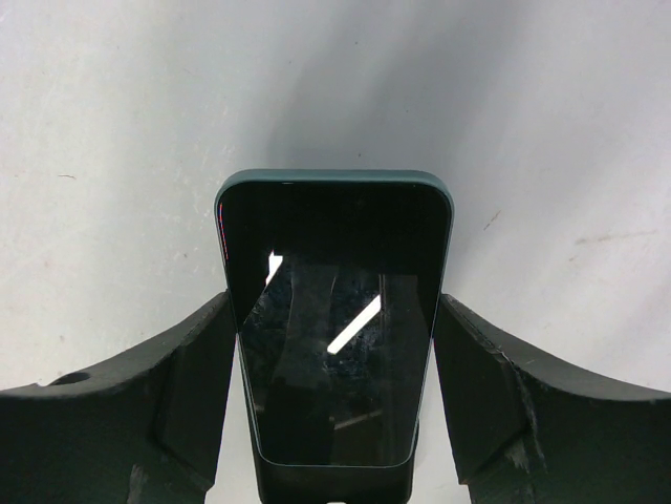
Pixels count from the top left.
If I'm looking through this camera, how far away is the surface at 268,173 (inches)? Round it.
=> 5 inches
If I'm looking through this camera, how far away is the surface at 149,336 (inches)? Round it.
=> 7 inches
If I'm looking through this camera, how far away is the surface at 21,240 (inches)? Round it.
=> 6 inches
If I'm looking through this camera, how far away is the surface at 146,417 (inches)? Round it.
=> 3 inches
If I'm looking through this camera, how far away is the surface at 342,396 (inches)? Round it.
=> 6 inches
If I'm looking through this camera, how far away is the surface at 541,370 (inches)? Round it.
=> 3 inches
